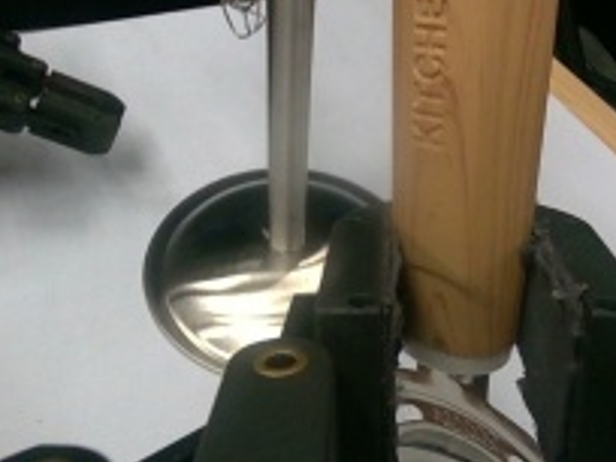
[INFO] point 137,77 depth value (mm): 469
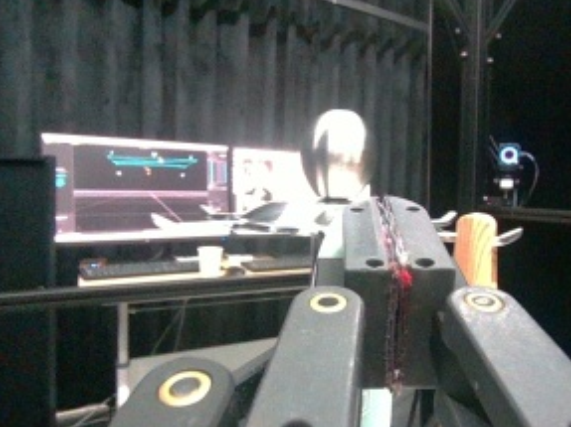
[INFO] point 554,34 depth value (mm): 1282
